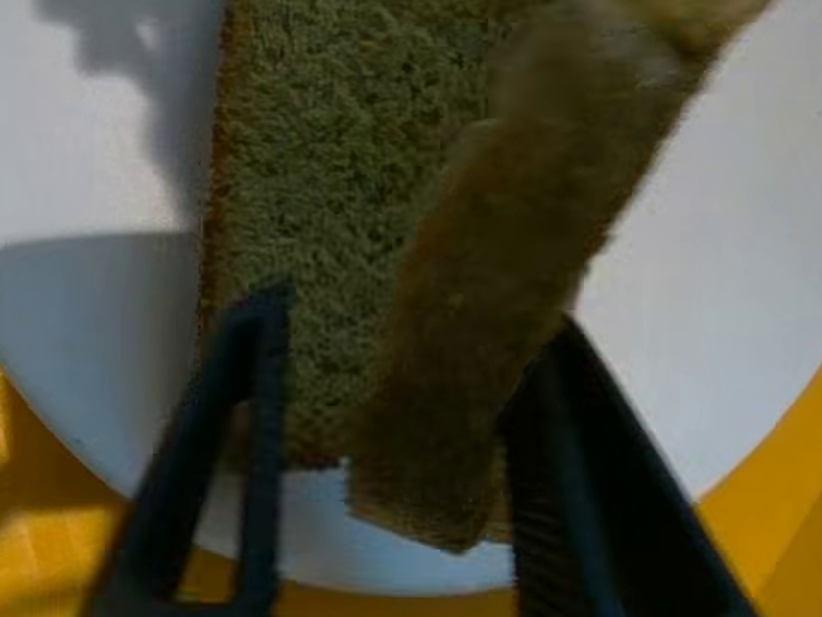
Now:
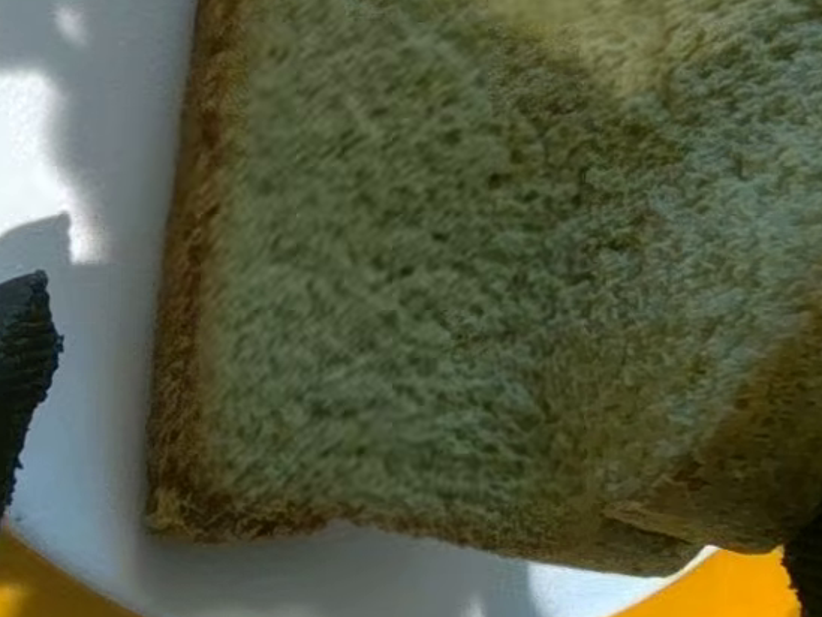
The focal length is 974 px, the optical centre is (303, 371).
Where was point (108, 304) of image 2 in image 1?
[163, 272]
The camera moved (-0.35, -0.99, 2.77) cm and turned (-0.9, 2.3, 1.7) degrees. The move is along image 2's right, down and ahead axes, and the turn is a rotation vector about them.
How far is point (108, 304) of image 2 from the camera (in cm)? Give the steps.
In image 1: (163, 272)
Lens distortion: small
Without the rotation = (163, 272) rotated by (0.9, -2.3, -1.7) degrees = (119, 261)
Parallax in y = 261 - 304 = -43 px
Pixels from centre = 261 - 371 = -110 px
Depth = (focal length * move down - pixels from centre * move ahead) / parallax = (974 * (-0.99) - (-110) * 2.77) / (-43) = (-964.26 - (-304.7)) / (-43) = -659.56 / (-43) = 15.3 cm
